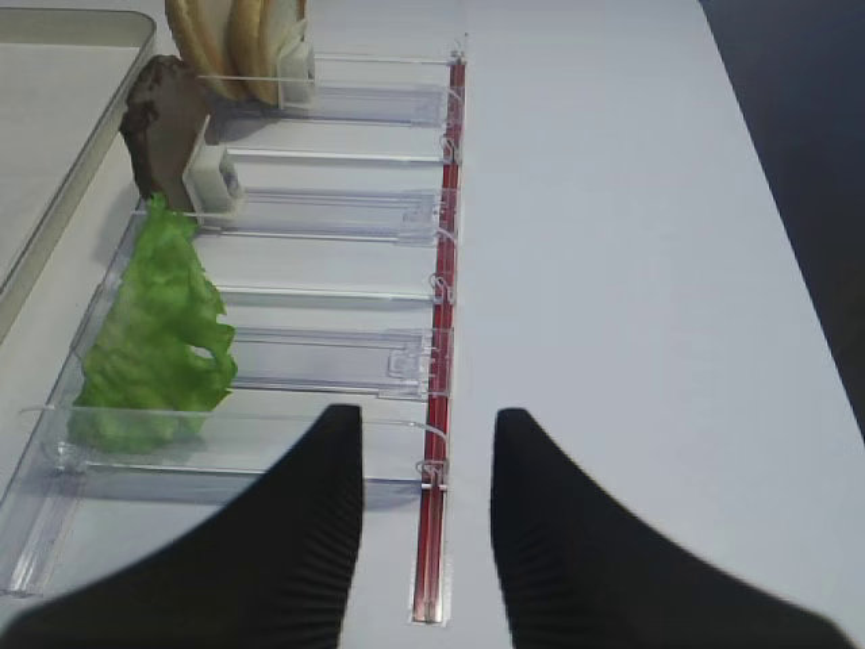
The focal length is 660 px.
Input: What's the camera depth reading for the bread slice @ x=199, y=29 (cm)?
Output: 39.3 cm
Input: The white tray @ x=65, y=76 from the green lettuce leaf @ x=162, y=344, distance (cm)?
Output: 31.9 cm
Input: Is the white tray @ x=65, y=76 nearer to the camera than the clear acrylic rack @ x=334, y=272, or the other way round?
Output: the clear acrylic rack
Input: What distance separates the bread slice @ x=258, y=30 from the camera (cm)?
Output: 39.4 cm
